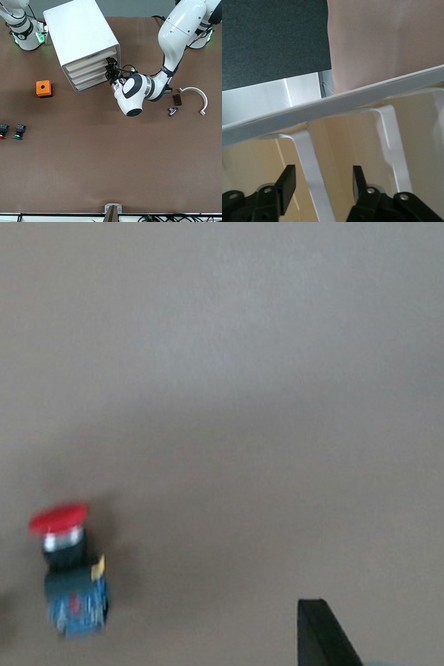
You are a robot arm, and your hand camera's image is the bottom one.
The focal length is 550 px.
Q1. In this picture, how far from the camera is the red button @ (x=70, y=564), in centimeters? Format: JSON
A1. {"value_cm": 35.9}

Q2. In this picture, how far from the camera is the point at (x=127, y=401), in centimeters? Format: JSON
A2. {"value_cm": 36.9}

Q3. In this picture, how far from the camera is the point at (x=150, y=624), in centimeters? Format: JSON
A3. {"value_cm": 38.9}

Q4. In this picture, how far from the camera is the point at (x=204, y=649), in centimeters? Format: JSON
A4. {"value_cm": 39.3}

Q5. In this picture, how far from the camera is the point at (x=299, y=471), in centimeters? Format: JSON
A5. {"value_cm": 38.0}

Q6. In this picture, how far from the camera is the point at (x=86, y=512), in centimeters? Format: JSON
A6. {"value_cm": 36.8}

